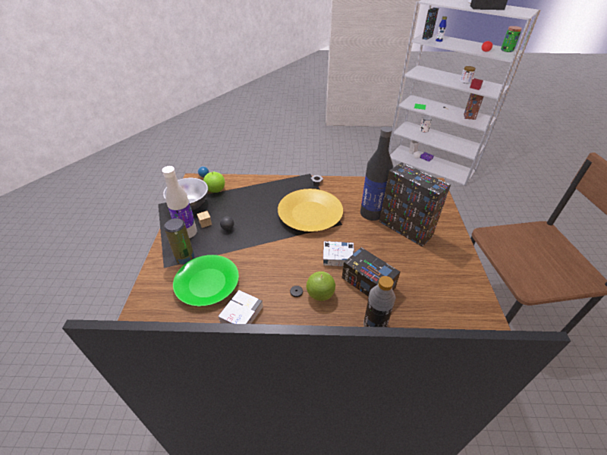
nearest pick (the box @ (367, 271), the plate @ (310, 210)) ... the box
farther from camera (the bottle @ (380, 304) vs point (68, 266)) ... point (68, 266)
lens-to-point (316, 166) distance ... 2.935 m
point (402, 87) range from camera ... 2.622 m
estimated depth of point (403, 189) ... 1.015 m
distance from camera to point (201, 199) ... 1.147 m
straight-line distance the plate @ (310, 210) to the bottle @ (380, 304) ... 0.485 m
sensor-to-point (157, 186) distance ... 2.726 m
